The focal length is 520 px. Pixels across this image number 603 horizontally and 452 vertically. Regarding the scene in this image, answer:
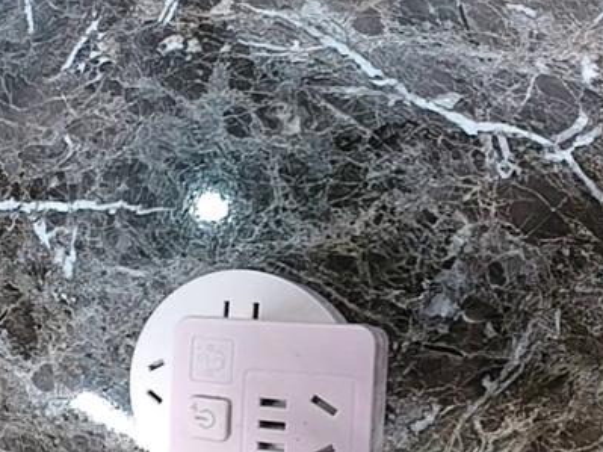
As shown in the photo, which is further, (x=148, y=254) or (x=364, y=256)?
(x=148, y=254)

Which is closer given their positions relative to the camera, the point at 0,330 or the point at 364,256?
the point at 364,256

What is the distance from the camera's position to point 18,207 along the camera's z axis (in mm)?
282

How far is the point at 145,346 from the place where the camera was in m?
0.213

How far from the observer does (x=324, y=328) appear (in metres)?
0.139

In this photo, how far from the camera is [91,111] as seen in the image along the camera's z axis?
282mm

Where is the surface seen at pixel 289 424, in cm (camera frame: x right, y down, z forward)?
(-0.4, 5.4, 13.5)

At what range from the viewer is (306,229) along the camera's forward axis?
0.237m

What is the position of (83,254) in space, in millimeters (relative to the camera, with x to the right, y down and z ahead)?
(-118, 15, 263)

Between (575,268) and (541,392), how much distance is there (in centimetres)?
5.6

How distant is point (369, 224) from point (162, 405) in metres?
0.121

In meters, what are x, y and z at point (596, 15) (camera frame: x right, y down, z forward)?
(0.153, -0.111, 0.225)

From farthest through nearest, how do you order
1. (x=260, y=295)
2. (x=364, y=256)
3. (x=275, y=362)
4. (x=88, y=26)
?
(x=88, y=26) > (x=364, y=256) > (x=260, y=295) > (x=275, y=362)

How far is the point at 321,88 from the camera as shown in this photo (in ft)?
0.822

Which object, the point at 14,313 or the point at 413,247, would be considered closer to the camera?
the point at 413,247

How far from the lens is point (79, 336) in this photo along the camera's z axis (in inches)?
10.01

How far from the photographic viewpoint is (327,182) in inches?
9.44

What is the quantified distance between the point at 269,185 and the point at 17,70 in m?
0.209

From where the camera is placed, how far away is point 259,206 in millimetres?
245

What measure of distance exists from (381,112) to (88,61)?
0.184 meters

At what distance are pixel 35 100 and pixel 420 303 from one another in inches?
10.30

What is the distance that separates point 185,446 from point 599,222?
192 mm

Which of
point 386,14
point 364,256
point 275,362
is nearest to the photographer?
point 275,362
